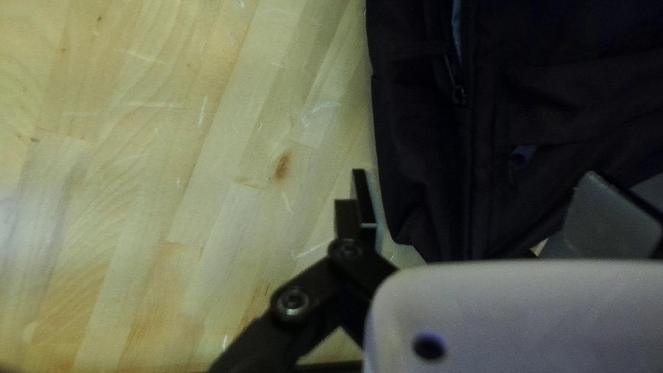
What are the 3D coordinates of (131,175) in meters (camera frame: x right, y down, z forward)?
(-0.119, -0.003, 0.224)

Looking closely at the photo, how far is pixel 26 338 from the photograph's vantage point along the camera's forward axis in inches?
9.11

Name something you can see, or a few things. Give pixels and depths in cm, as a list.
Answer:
- zipper slider [459,95]: 23.3 cm
- backpack [428,152]: 26.3 cm

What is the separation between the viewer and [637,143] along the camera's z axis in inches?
9.41

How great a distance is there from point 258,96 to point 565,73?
186mm

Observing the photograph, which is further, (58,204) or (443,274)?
(58,204)

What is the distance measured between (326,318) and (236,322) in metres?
0.231

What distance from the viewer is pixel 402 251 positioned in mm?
385

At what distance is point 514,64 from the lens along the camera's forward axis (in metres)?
0.214

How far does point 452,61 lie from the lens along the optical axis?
23.0cm

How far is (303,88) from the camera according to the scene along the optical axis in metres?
0.258

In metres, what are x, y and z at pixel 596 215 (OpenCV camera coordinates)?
(0.105, 0.013, 0.139)

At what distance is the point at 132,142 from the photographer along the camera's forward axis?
217 millimetres

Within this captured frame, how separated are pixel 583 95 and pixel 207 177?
9.36 inches

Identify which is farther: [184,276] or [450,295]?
[184,276]

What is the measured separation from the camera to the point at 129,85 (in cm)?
20.6

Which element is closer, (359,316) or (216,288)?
(359,316)

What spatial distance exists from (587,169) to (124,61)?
0.958 ft
